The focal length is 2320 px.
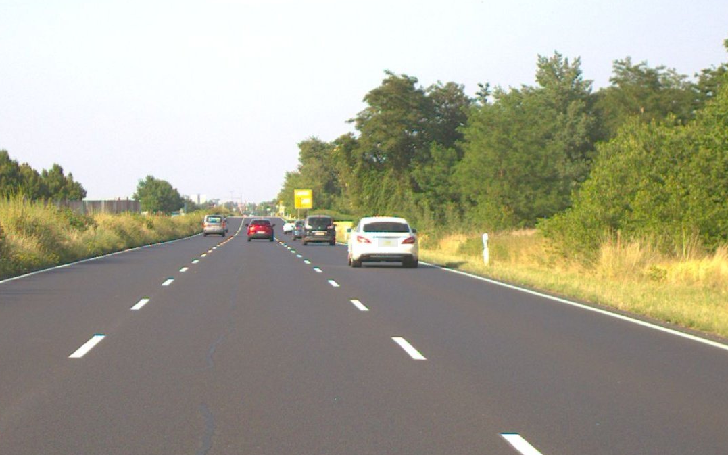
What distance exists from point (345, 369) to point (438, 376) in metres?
1.14

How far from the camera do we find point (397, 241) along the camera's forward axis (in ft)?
209

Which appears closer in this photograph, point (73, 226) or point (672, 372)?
point (672, 372)

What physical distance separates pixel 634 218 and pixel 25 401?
2107 inches

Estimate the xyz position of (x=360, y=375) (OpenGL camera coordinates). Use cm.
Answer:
(-3, -132, -2070)

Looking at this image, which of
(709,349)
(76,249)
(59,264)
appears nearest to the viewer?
(709,349)

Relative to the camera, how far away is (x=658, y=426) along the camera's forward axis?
16522mm

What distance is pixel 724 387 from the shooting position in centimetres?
2020

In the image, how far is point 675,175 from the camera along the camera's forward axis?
73.5 meters

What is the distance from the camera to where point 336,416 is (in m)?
16.8

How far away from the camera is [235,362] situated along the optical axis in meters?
22.4

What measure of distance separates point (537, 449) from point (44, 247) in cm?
4540

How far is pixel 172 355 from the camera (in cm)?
2356

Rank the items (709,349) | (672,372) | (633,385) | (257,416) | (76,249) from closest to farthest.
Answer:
(257,416) → (633,385) → (672,372) → (709,349) → (76,249)

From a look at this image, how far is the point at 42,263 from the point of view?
182 ft

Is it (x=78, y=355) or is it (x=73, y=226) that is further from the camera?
(x=73, y=226)

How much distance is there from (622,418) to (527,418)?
28.6 inches

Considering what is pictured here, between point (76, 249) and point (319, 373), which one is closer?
point (319, 373)

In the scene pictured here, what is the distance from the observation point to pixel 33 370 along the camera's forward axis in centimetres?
2111

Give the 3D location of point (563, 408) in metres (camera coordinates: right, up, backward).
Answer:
(1.49, -1.34, -17.42)

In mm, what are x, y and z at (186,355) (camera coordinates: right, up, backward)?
(-1806, -1300, -23600)

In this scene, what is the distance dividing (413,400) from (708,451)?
3.84 meters

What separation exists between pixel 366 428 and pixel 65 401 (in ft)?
9.72
